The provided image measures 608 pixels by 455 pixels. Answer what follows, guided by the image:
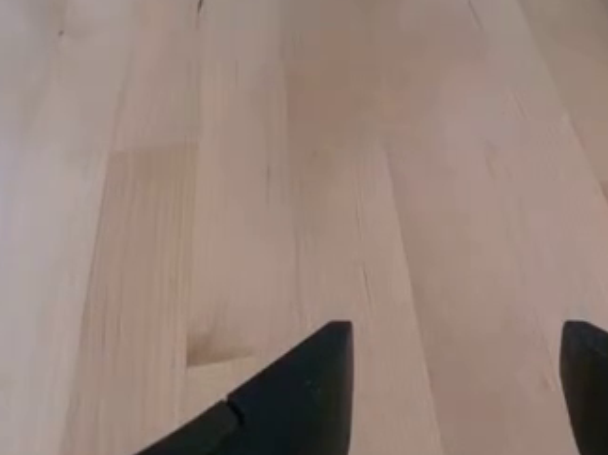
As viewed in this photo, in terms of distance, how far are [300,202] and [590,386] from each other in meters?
0.213

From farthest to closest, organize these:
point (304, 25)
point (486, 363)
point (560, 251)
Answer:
point (304, 25) > point (560, 251) > point (486, 363)

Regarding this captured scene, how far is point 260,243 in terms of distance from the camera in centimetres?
28.3

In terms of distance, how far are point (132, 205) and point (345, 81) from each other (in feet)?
0.417

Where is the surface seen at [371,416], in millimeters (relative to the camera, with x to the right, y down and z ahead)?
(25, 70, 223)

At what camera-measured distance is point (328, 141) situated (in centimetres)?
31.2

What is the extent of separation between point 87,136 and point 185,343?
0.482 ft

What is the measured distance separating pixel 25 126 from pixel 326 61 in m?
0.169

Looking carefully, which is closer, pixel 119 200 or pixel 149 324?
pixel 149 324

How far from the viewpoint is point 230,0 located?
40.4 cm

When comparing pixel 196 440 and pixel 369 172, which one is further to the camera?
pixel 369 172

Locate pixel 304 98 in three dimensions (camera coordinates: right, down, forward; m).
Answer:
(0.001, -0.069, 0.335)

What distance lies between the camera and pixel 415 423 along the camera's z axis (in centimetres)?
21.8

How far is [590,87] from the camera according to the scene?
11.73 inches

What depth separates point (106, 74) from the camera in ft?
1.250

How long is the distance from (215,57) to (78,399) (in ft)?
0.675

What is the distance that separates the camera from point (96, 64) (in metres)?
0.388

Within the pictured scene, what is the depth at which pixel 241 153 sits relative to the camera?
1.048 feet

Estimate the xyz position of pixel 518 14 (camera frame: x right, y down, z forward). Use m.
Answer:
(0.124, -0.124, 0.342)

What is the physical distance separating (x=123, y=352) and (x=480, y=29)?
25.1cm

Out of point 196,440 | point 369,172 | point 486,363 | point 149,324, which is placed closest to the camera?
point 196,440

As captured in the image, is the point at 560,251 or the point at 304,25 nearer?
the point at 560,251

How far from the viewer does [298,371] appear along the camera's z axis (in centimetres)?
8.2
